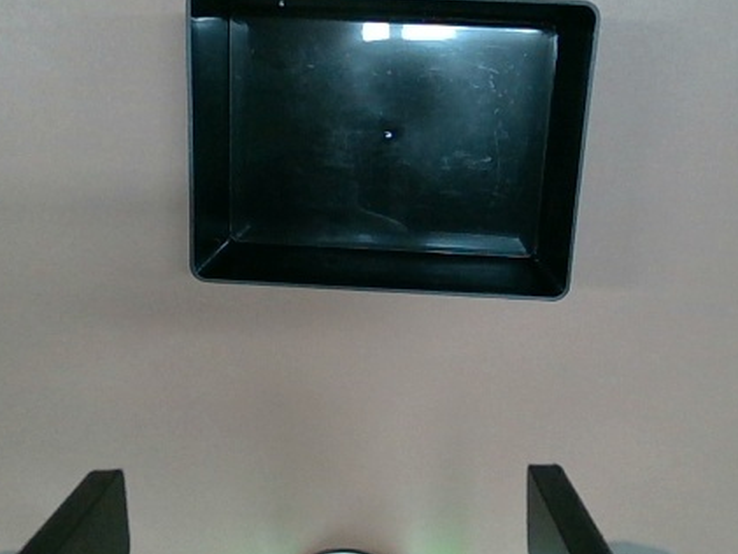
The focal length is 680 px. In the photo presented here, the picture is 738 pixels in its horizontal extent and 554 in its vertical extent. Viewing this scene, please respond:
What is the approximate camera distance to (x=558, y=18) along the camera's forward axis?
0.571 metres

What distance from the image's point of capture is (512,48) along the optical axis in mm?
610

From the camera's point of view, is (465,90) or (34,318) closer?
(465,90)

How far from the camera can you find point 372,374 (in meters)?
0.712

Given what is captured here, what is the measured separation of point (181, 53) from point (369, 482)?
1.584 feet

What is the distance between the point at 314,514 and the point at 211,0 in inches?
21.26

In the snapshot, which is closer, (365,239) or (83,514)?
(83,514)

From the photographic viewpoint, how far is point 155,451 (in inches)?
29.65

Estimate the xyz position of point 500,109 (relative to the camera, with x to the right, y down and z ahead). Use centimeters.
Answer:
(12.3, -15.7, 62.7)

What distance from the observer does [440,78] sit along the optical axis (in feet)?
2.040

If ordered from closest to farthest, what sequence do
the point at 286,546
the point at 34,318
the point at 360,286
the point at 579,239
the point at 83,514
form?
1. the point at 83,514
2. the point at 360,286
3. the point at 579,239
4. the point at 34,318
5. the point at 286,546

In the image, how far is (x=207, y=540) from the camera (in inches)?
30.82

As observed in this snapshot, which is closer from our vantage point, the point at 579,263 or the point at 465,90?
the point at 465,90

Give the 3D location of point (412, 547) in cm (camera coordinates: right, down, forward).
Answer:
(4.8, 29.9, 76.9)

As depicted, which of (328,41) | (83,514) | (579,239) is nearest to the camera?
(83,514)

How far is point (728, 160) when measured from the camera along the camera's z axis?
0.627m

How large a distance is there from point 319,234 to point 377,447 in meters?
0.240

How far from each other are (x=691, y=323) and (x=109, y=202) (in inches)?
23.31

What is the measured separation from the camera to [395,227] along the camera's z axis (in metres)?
0.667

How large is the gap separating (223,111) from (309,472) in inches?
15.48

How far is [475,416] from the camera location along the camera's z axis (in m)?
0.719

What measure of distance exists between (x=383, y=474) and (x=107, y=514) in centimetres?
62.6

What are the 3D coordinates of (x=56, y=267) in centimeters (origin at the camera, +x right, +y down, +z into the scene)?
(-32.0, -1.0, 69.6)
